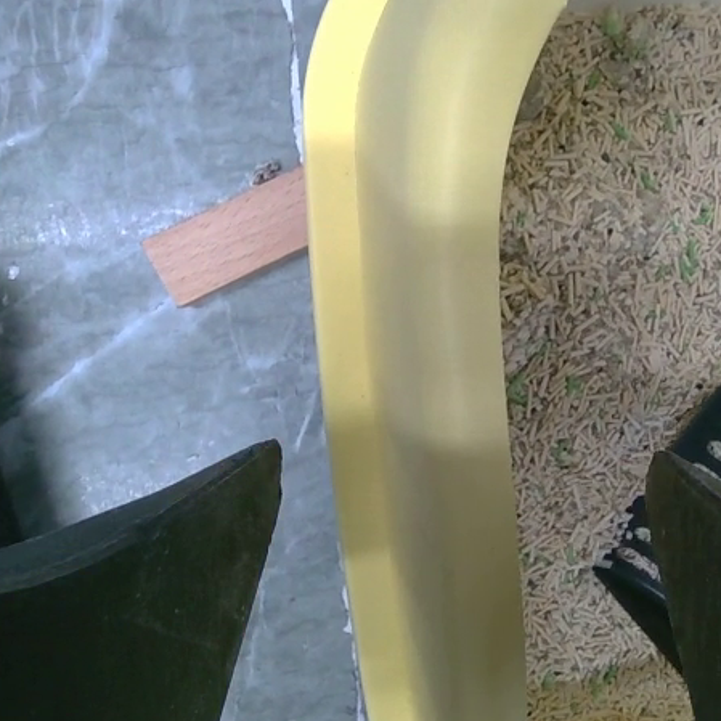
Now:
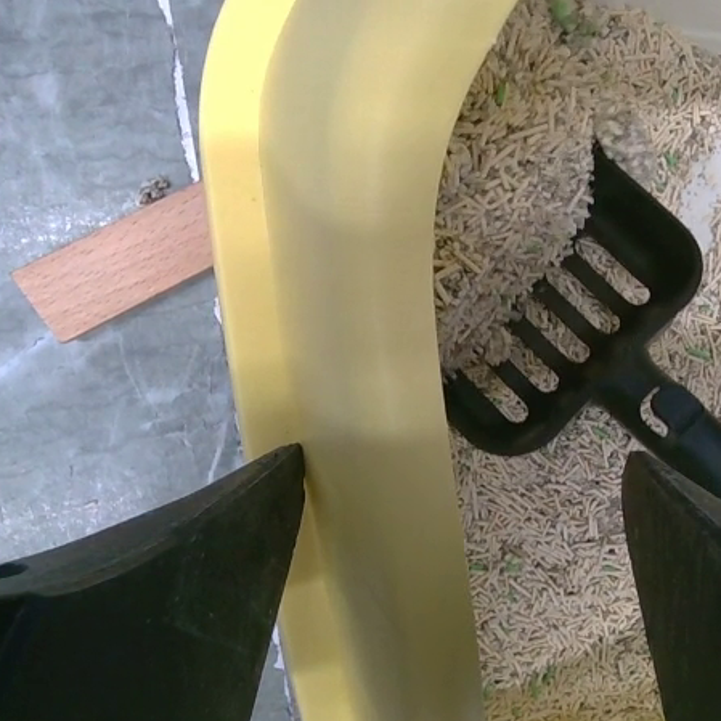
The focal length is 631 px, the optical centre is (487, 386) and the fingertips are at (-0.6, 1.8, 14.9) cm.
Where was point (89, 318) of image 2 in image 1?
[202, 286]
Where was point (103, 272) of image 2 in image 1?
[217, 244]
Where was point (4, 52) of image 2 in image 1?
[150, 48]
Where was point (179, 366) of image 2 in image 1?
[277, 337]
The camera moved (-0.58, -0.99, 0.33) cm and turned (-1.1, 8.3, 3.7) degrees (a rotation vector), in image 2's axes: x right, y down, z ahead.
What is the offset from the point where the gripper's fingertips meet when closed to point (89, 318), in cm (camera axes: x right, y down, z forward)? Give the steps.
Match in image 1: (202, 286)
Lens distortion: small
Without the rotation = (202, 286) rotated by (1.1, -8.3, -3.7) degrees = (75, 288)
Parallax in y = 288 - 318 = -30 px
Pixels from centre = 288 - 386 = -98 px
Depth = (focal length * move down - pixels from centre * move ahead) / parallax = (631 * (-0.99) - (-98) * 0.33) / (-30) = (-624.69 - (-32.34)) / (-30) = -592.35 / (-30) = 19.7 cm
Right of the camera ≈ -12.6 cm
Down from the camera ≈ -2.1 cm
Offset = (right, down, depth) - fingertips = (-12.6, -2.1, 19.7) - (-0.6, 1.8, 14.9) = (-12.0, -3.9, 4.8) cm
Would the fingertips close on that exact spot? no
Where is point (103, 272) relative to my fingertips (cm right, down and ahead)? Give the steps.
Match in image 1: (217, 244)
Lens distortion: small
Without the rotation = (217, 244) rotated by (1.1, -8.3, -3.7) degrees = (89, 242)
Parallax in y = 242 - 272 = -30 px
Pixels from centre = 242 - 386 = -144 px
Depth = (focal length * move down - pixels from centre * move ahead) / parallax = (631 * (-0.99) - (-144) * 0.33) / (-30) = (-624.69 - (-47.52)) / (-30) = -577.17 / (-30) = 19.2 cm
Right of the camera ≈ -11.8 cm
Down from the camera ≈ -3.5 cm
Offset = (right, down, depth) - fingertips = (-11.8, -3.5, 19.2) - (-0.6, 1.8, 14.9) = (-11.2, -5.3, 4.3) cm
Would the fingertips close on that exact spot? no
